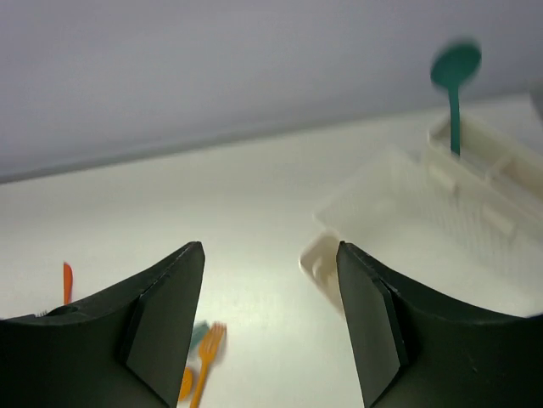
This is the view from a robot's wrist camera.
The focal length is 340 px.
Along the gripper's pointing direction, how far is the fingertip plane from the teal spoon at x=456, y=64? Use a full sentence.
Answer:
To be level with the teal spoon at x=456, y=64, the gripper must still advance 0.190 meters.
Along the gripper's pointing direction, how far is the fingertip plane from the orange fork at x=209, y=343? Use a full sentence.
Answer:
To be level with the orange fork at x=209, y=343, the gripper must still advance 0.057 meters.
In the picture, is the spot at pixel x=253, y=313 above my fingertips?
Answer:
No.
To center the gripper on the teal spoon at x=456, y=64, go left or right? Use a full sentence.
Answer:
With respect to the fingers, the teal spoon at x=456, y=64 is located on the right.
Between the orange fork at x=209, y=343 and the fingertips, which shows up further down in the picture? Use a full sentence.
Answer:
The orange fork at x=209, y=343 is further down in the picture.
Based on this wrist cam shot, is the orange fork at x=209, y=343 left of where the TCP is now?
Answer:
yes
